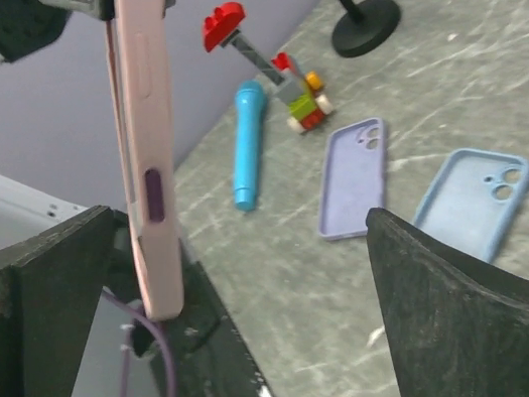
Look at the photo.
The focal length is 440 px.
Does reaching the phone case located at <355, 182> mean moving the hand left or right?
Right
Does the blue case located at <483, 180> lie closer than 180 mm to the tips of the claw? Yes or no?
No
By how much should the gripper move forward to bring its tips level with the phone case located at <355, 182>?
22.4 cm
